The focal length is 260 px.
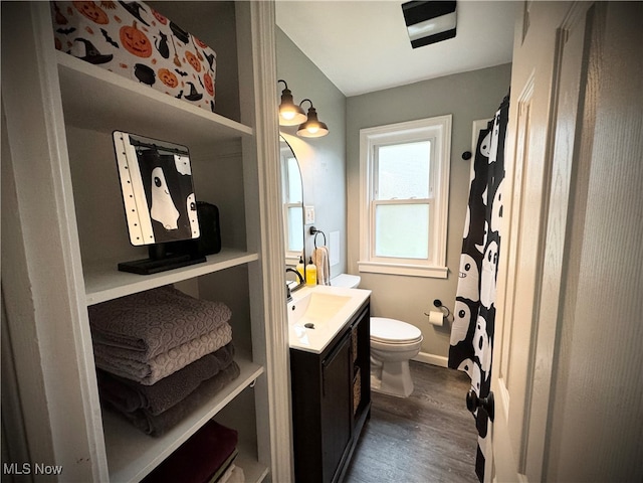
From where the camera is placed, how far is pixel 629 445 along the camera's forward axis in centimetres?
28

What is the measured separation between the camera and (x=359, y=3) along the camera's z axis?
1314 mm

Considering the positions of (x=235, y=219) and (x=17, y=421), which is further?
(x=235, y=219)

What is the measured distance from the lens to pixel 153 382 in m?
0.56

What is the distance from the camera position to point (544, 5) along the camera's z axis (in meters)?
0.47

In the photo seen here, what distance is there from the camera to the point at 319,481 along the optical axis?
40.6 inches

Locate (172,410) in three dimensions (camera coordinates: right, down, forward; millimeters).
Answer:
(-355, 400, 610)

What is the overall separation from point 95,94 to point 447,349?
8.85 ft

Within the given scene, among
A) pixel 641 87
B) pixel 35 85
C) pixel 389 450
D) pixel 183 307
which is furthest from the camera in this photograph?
pixel 389 450

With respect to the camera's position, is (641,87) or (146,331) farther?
(146,331)

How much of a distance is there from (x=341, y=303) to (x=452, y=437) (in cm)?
110

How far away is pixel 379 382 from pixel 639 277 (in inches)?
84.0

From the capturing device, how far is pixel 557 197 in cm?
41

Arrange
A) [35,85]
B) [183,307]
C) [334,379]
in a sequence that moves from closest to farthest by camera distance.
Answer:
1. [35,85]
2. [183,307]
3. [334,379]

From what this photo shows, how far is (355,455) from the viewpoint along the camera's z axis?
1.49m

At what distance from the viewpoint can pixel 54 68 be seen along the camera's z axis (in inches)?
14.4

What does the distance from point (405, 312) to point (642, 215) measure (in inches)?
90.7

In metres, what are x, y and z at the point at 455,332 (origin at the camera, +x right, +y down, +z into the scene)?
(1.10, 0.74, 2.10)

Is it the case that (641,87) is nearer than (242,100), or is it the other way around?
(641,87)

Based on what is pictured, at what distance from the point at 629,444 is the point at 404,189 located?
7.44 feet

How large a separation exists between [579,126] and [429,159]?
207cm

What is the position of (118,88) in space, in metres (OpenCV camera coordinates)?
(-0.37, -0.28, 0.46)

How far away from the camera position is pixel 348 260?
2.60 meters
